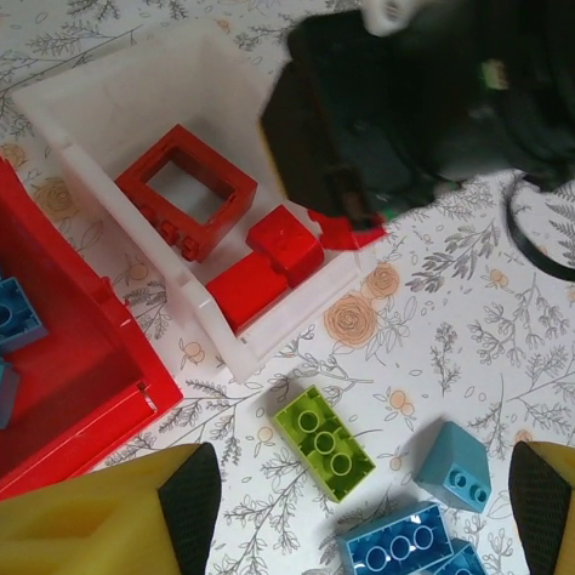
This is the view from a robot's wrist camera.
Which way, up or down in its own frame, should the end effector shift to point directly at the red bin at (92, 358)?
Down
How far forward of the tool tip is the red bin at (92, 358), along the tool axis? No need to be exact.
16 cm
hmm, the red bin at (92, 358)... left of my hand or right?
Left
